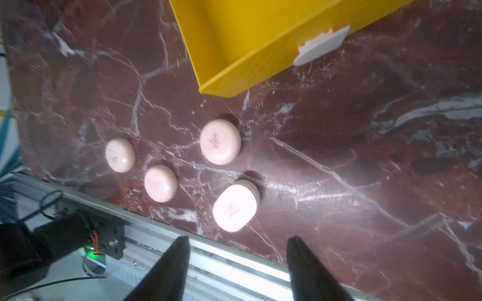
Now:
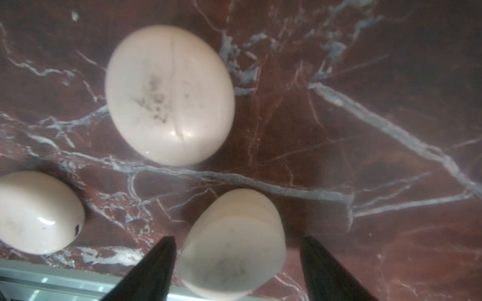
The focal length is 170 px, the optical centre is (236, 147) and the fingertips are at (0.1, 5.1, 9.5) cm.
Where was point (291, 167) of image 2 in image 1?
[265, 172]
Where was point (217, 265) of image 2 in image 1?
[228, 207]
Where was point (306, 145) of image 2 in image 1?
[270, 162]
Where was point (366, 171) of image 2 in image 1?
[298, 176]
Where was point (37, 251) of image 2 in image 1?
[158, 200]
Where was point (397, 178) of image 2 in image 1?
[313, 181]
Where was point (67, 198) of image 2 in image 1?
[173, 178]
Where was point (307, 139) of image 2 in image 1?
[271, 159]
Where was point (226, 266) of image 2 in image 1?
[232, 207]
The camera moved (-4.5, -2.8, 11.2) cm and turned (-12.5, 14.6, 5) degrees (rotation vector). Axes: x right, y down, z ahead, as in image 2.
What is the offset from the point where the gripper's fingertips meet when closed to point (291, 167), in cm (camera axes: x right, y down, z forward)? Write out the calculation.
Match in image 1: (265, 172)
Lens distortion: small
With the camera's turn undone = (265, 172) rotated by (12.5, -14.6, -5) degrees = (222, 134)
Shift in x = 222 - 291 = -69 px
Pixels from centre = 222 - 236 = -14 px
Depth = (focal length × move right - pixels from centre × move ahead) / shift = (170 × (-4.5) - (-14) × 11.2) / (-69) = (-765 - (-156.8)) / (-69) = -608.2 / (-69) = 8.8 cm
Right of the camera = (x - centre x) × depth / focal length = (291 - 236) × 8.8 / 170 = 2.8 cm
Down from the camera = (y - centre y) × depth / focal length = (167 - 147) × 8.8 / 170 = 1.0 cm
Offset = (right, down, depth) - fingertips = (2.8, 1.0, 8.8) - (0.1, 5.1, 9.5) = (2.7, -4.1, -0.7) cm
Between the fingers? no
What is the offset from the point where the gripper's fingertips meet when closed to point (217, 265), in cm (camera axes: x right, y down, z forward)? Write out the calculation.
Match in image 1: (228, 207)
Lens distortion: small
With the camera's turn undone = (228, 207) rotated by (12.5, -14.6, -5) degrees = (188, 171)
Shift in y = 171 - 265 = -94 px
Pixels from centre = 171 - 147 = 24 px
Depth = (focal length × move down - pixels from centre × move ahead) / shift = (170 × (-2.8) - 24 × 11.2) / (-94) = (-476 - 268.8) / (-94) = -744.8 / (-94) = 7.9 cm
Right of the camera ≈ -0.9 cm
Down from the camera ≈ 5.2 cm
Offset = (right, down, depth) - fingertips = (-0.9, 5.2, 7.9) - (0.1, 5.1, 9.5) = (-1.0, 0.1, -1.6) cm
Between the fingers? yes
